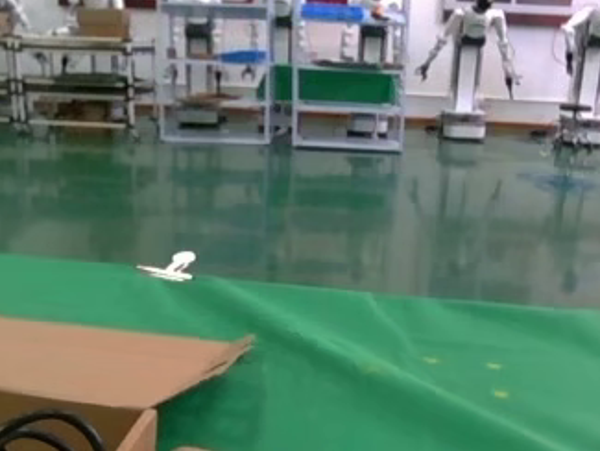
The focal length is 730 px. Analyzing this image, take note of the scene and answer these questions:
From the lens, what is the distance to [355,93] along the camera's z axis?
510.6 centimetres

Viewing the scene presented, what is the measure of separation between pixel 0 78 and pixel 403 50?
3.13 metres

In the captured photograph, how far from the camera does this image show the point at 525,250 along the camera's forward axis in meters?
3.43

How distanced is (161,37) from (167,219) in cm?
232.8

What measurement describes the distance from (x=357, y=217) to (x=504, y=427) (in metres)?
3.34

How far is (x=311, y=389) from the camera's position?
24.49 inches

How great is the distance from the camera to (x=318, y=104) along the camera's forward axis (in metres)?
5.10

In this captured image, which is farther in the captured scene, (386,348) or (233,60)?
(233,60)

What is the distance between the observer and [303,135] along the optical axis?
5.50 metres

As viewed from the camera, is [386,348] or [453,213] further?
[453,213]

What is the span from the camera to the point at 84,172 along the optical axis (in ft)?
14.93

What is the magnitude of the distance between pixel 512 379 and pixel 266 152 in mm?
4682

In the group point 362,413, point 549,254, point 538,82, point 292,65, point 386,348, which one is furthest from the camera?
point 538,82

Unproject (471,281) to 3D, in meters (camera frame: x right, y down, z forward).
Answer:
(0.727, 0.240, 3.036)

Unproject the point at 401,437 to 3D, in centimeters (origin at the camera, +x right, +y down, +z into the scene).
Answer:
(8.0, 16.5, 55.2)

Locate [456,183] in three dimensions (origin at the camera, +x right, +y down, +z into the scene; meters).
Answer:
(0.980, -0.253, 4.529)

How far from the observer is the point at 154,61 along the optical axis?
5.76 metres

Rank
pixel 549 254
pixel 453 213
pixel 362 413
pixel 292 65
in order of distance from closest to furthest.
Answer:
pixel 362 413, pixel 549 254, pixel 453 213, pixel 292 65

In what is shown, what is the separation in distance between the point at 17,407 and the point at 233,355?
175 mm

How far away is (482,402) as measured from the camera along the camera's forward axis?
2.000ft

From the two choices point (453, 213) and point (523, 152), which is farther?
point (523, 152)

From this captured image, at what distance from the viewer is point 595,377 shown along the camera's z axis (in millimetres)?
663

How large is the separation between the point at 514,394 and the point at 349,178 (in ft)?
13.17
